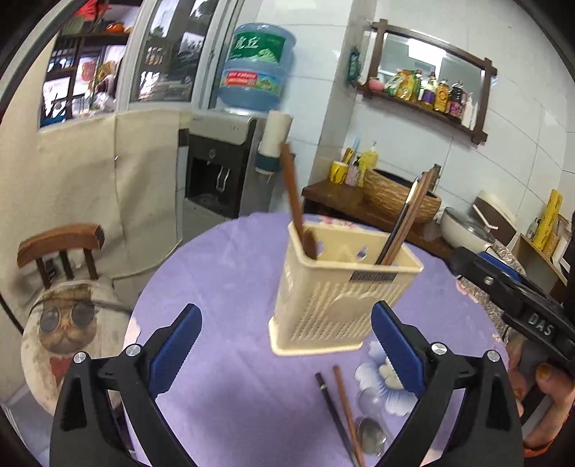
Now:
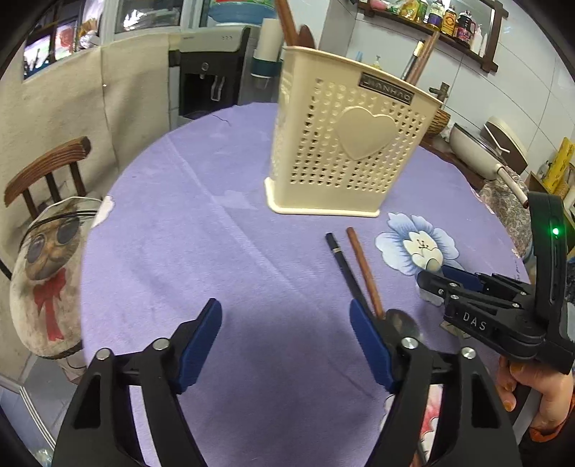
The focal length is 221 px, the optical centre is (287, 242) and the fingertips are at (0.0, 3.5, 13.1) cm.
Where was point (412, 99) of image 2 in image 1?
[394, 277]
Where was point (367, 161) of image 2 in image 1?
[351, 323]
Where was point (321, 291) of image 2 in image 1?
[310, 417]
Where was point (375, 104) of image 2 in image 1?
[361, 289]
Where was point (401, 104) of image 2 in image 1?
[384, 283]
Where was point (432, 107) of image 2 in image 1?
[411, 277]
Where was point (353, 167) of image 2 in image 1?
[339, 327]
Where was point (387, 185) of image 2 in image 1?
[368, 330]
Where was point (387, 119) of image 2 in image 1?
[369, 298]
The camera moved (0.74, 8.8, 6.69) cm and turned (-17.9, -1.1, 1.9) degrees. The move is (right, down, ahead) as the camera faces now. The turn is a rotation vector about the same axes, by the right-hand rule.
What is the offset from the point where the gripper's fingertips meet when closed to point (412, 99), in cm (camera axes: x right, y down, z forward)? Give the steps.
In image 1: (394, 277)
Lens distortion: too large to triangulate
Depth ≈ 13.3 cm
Right of the camera ≈ 10.4 cm
Down from the camera ≈ -11.9 cm
From the fingertips = (right, down, depth) - fingertips = (10.4, -11.9, 13.3) - (0.0, 3.5, 13.1) = (10.4, -15.4, 0.2) cm
Between the fingers? no
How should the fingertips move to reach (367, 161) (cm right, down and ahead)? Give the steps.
In image 1: (351, 323)
Lens distortion: too large to triangulate
Depth ≈ 18.5 cm
Right of the camera ≈ 7.4 cm
Down from the camera ≈ -7.4 cm
From the fingertips = (right, down, depth) - fingertips = (7.4, -7.4, 18.5) - (0.0, 3.5, 13.1) = (7.4, -10.9, 5.4) cm
Between the fingers? no
